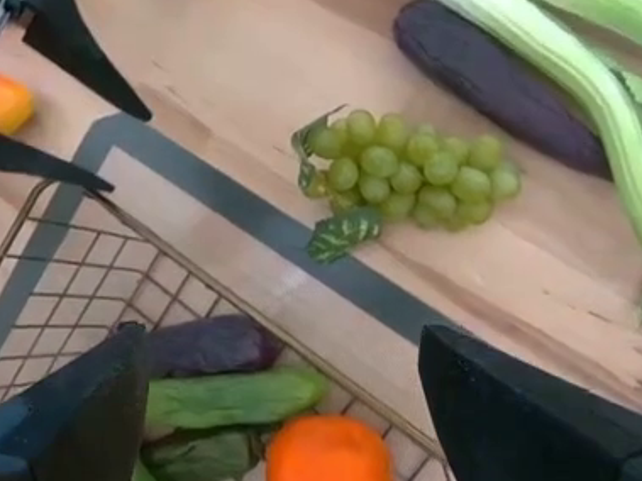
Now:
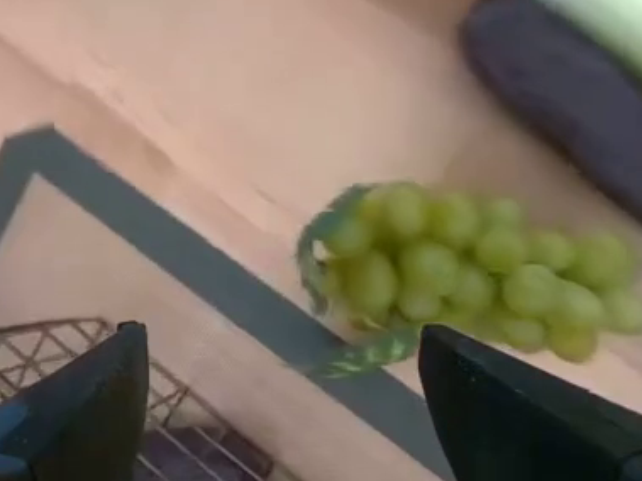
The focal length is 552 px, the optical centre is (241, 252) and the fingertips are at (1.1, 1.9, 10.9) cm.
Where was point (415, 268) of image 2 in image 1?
[368, 161]
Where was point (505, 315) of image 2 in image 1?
[429, 190]
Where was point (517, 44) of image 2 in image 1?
[429, 30]
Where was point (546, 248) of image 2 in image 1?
[450, 145]
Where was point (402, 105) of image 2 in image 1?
[362, 79]
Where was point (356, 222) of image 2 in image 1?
[329, 131]
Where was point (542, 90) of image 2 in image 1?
[448, 59]
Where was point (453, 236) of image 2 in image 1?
[392, 141]
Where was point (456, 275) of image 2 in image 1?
[394, 163]
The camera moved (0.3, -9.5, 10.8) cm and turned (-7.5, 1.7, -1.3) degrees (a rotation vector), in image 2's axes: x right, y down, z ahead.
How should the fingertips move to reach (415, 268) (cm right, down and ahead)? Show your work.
In image 1: (368, 161)
Lens distortion: small
Corrected for the turn = (368, 161) rotated by (7.5, -1.7, 1.3) degrees = (357, 88)
Shift in y = 88 − 268 = -180 px
Pixels from centre = 88 − 252 = -164 px
Depth = (focal length × move down − pixels from centre × move ahead) / shift = (552 × (-9.5) − (-164) × 10.8) / (-180) = (-5244 − (-1771.2)) / (-180) = -3472.8 / (-180) = 19.3 cm
Right of the camera = (x − centre x) × depth / focal length = (415 − 241) × 19.3 / 552 = 6.1 cm
Down from the camera = (y − centre y) × depth / focal length = (268 − 252) × 19.3 / 552 = 0.6 cm
From the fingertips = (right, down, depth) − fingertips = (6.1, 0.6, 19.3) − (1.1, 1.9, 10.9) = (5.0, -1.3, 8.4) cm
Between the fingers? no
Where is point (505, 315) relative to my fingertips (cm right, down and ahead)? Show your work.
In image 1: (429, 190)
Lens distortion: small
Corrected for the turn = (429, 190) rotated by (7.5, -1.7, 1.3) degrees = (417, 121)
Shift in y = 121 − 315 = -194 px
Pixels from centre = 121 − 252 = -131 px
Depth = (focal length × move down − pixels from centre × move ahead) / shift = (552 × (-9.5) − (-131) × 10.8) / (-194) = (-5244 − (-1414.8)) / (-194) = -3829.2 / (-194) = 19.7 cm
Right of the camera = (x − centre x) × depth / focal length = (505 − 241) × 19.7 / 552 = 9.4 cm
Down from the camera = (y − centre y) × depth / focal length = (315 − 252) × 19.7 / 552 = 2.2 cm
From the fingertips = (right, down, depth) − fingertips = (9.4, 2.2, 19.7) − (1.1, 1.9, 10.9) = (8.3, 0.3, 8.8) cm
Between the fingers? no
